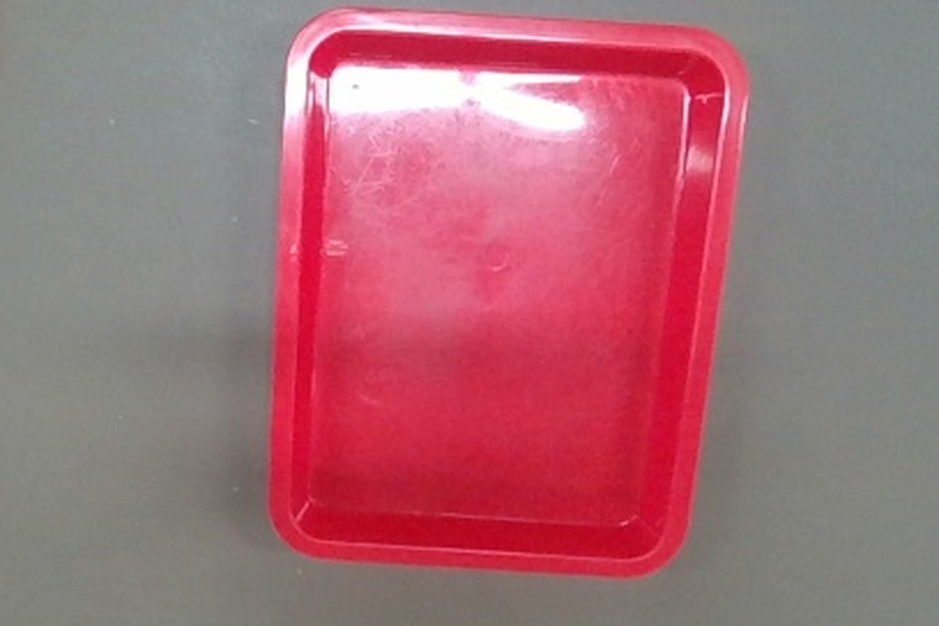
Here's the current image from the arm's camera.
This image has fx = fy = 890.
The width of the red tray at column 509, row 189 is 26 centimeters.
